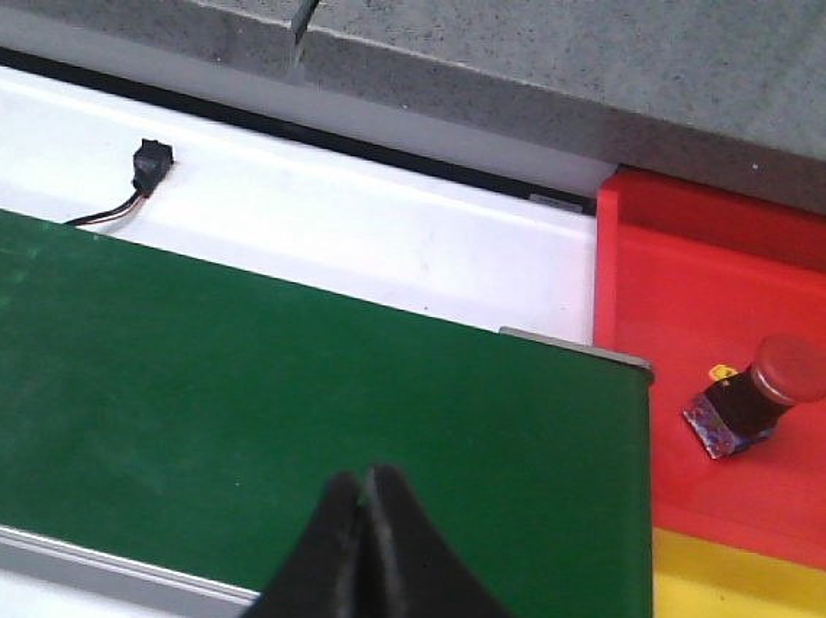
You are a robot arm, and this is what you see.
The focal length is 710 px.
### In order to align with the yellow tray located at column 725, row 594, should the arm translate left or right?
Right.

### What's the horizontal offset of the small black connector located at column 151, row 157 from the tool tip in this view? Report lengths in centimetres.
14.1 cm left.

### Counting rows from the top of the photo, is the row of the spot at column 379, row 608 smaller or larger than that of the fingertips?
Larger.

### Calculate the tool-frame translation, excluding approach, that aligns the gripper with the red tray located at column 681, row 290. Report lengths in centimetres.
20.9 cm right, 7.1 cm down.

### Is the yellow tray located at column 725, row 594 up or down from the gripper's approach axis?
Down.

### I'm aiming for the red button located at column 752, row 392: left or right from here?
Right.

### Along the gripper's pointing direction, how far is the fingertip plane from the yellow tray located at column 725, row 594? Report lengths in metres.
0.194 m.

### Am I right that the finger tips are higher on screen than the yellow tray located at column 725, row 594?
Yes.

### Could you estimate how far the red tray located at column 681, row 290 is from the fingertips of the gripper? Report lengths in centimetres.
42.1 cm.

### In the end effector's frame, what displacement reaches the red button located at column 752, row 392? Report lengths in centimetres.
19.6 cm right, 8.8 cm down, 23.6 cm forward.

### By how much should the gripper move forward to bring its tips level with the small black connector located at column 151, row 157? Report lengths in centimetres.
38.2 cm.

